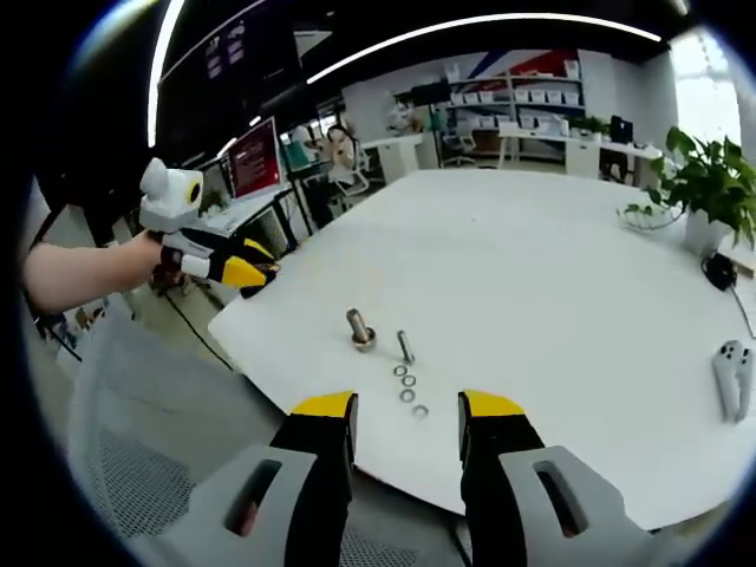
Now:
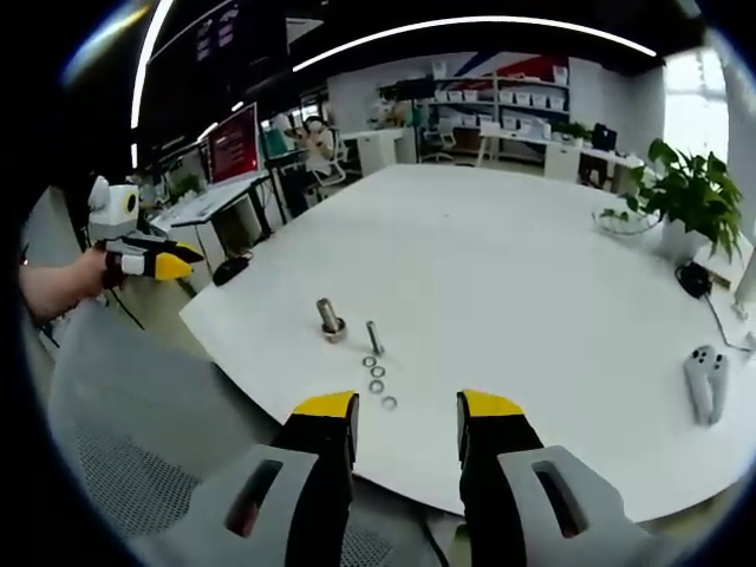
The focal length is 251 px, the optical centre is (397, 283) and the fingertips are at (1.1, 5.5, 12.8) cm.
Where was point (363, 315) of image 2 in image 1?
[393, 325]
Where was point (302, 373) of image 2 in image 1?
[333, 384]
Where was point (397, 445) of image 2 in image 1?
[426, 454]
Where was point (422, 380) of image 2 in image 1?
[452, 388]
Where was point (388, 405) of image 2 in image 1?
[419, 414]
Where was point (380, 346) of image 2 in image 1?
[411, 355]
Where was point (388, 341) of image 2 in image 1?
[417, 351]
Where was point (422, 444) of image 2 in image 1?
[451, 452]
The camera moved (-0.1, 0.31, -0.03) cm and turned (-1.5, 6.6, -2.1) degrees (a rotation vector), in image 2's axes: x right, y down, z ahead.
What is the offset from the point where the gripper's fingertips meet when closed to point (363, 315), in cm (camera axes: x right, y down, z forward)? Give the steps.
Same point in image 1: (393, 325)
Lens distortion: small
Corrected for the turn = (393, 325) rotated by (1.5, -6.6, 2.1) degrees = (363, 318)
Disparity in y = 318 − 315 = 3 px, too small to triangulate
Depth by eye ≈ 38.8 cm
Right of the camera ≈ -5.4 cm
Down from the camera ≈ 5.0 cm
Offset = (right, down, depth) − fingertips = (-5.4, 5.0, 38.8) − (1.1, 5.5, 12.8) = (-6.5, -0.5, 26.0) cm
If I closed now, would that point be between the fingertips? no
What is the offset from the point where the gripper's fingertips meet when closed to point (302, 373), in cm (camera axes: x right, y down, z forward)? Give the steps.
Same point in image 1: (333, 384)
Lens distortion: small
Corrected for the turn = (333, 384) rotated by (1.5, -6.6, 2.1) degrees = (298, 377)
Disparity in x = 298 − 302 = -4 px, too small to triangulate
Depth by eye ≈ 31.2 cm
Right of the camera ≈ -13.0 cm
Down from the camera ≈ 12.4 cm
Offset = (right, down, depth) − fingertips = (-13.0, 12.4, 31.2) − (1.1, 5.5, 12.8) = (-14.1, 6.9, 18.4) cm
If I closed now, would that point be between the fingertips? no
